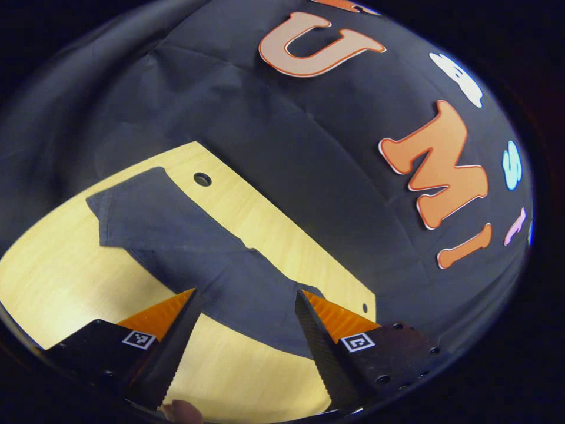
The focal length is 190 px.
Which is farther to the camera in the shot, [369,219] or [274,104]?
[369,219]

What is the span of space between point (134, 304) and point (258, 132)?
58.3 cm

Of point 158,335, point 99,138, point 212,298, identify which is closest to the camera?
point 158,335

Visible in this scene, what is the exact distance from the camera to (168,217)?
0.34 metres

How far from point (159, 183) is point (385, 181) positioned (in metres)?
0.60

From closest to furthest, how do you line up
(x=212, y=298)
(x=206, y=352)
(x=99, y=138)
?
1. (x=206, y=352)
2. (x=212, y=298)
3. (x=99, y=138)

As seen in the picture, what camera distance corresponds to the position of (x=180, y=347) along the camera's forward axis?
0.229ft

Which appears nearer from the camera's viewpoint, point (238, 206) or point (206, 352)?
point (206, 352)

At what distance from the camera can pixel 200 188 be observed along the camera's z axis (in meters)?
0.47

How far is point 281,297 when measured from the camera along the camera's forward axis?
422 mm

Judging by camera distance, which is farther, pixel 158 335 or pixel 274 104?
pixel 274 104

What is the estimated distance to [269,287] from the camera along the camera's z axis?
41.6cm

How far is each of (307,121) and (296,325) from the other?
599 millimetres

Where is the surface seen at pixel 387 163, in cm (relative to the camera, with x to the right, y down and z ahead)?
(29.6, -15.0, 44.9)

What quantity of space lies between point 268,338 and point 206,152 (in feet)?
2.22

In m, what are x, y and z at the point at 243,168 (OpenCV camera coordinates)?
(-0.131, -0.176, 0.634)

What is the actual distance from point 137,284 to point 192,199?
272 millimetres

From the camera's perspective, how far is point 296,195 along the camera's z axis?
634mm

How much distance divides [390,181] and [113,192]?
693 mm

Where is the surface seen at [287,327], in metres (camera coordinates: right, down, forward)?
(0.025, 0.309, 0.370)

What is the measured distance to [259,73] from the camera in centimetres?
40.1

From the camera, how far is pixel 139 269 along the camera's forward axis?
0.24m

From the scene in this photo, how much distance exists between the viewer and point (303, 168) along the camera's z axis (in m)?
0.56
